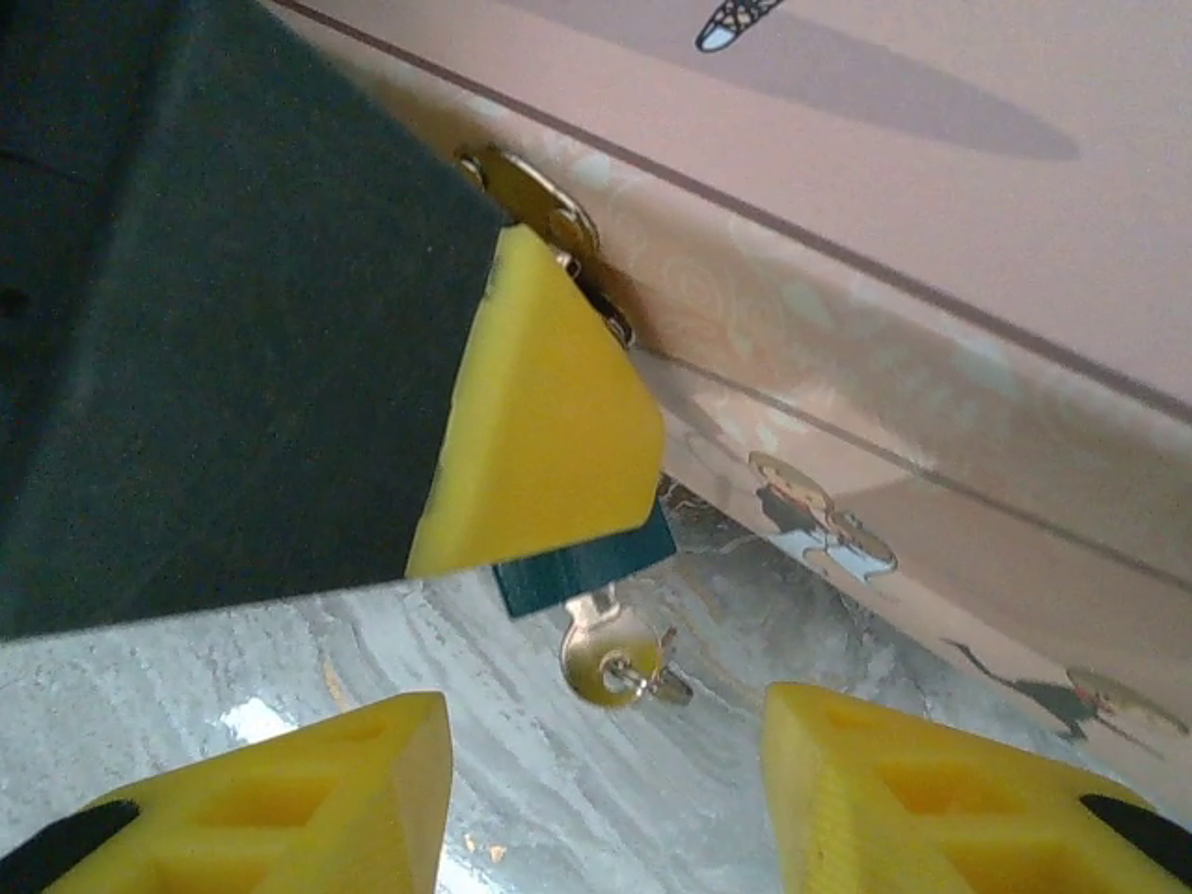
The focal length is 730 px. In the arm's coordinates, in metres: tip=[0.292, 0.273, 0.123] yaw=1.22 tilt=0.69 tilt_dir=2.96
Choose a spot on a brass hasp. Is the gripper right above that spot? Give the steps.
Brass hasp: at (531, 196)
Spot straight below the gripper: (662, 670)
Offset right in the picture ≈ -0.005 m
Offset up in the picture ≈ 0.064 m
Picture right, in the arm's axes = (cos(yaw), sin(yaw)) = (cos(1.22), sin(1.22)) = (0.344, 0.939)
Picture up, in the arm's axes = (-sin(yaw), cos(yaw)) = (-0.939, 0.344)
Move = offset right × picture right + offset up × picture up = -0.005 × (0.344, 0.939) + 0.064 × (-0.939, 0.344) = (-0.062, 0.017) m
Target = tip + move = (0.292, 0.273) + (-0.062, 0.017) = (0.230, 0.290) m
Length of the move = √((-0.062)² + 0.017²) = 0.064 m
Lined up (within 0.02 m)? 0.064 ≥ 0.02, so no
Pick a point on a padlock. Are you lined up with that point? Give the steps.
Padlock: at (580, 568)
Spot straight below the gripper: (662, 670)
Offset right in the picture ≈ -0.003 m
Offset up in the picture ≈ 0.019 m
Picture right, in the arm's axes = (cos(yaw), sin(yaw)) = (cos(1.22), sin(1.22)) = (0.344, 0.939)
Picture up, in the arm's axes = (-sin(yaw), cos(yaw)) = (-0.939, 0.344)
Move = offset right × picture right + offset up × picture up = -0.003 × (0.344, 0.939) + 0.019 × (-0.939, 0.344) = (-0.019, 0.004) m
Target = tip + move = (0.292, 0.273) + (-0.019, 0.004) = (0.273, 0.277) m
Length of the move = √((-0.019)² + 0.004²) = 0.019 m
Lined up (within 0.02 m)? 0.019 < 0.02, so yes
